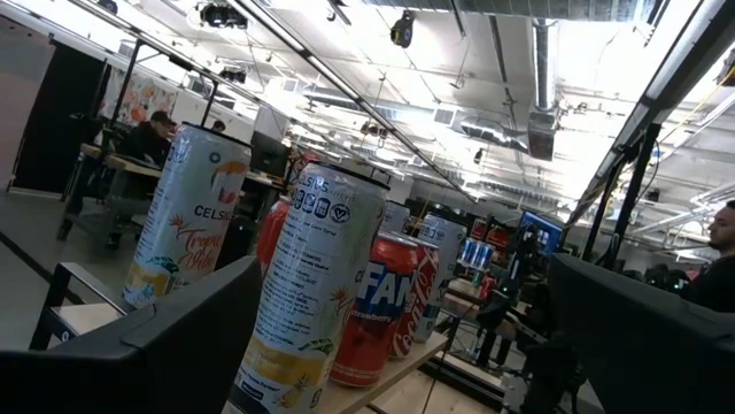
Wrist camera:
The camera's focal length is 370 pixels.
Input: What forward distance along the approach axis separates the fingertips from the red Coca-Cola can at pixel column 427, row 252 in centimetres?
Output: 23.9
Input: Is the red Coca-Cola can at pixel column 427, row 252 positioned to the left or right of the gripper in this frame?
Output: right
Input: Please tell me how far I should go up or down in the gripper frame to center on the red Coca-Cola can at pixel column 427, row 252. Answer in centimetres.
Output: down by 11.1
